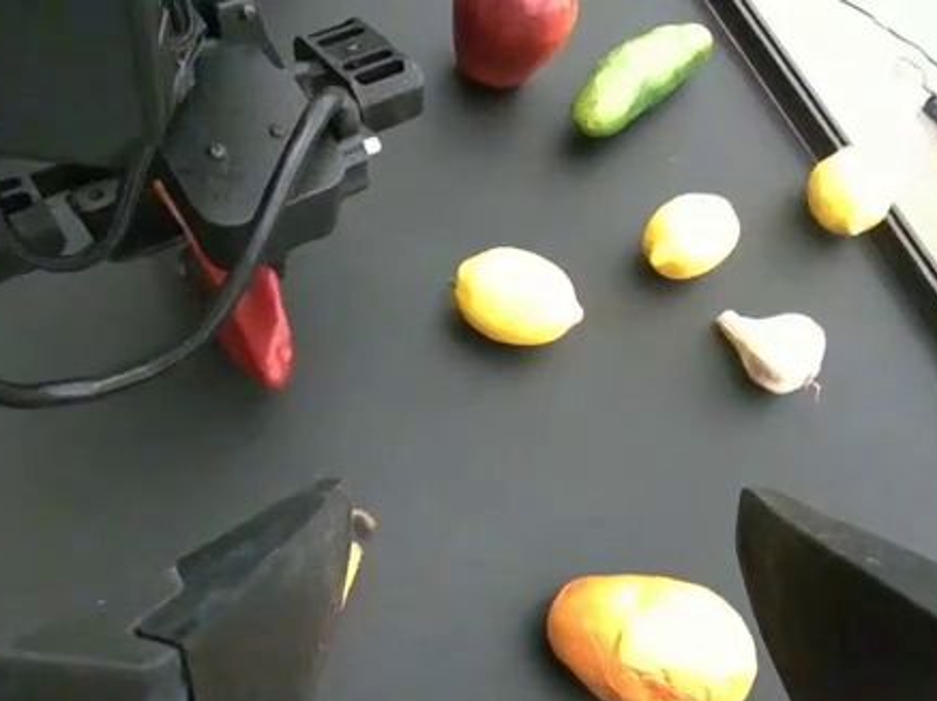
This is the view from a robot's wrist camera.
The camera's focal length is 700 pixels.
the apple near [511, 33] depth value:
17.0 inches
the garlic near [777, 341] width across:
1.9 inches
the apple near [511, 33]–the garlic near [777, 341] distance:
9.9 inches
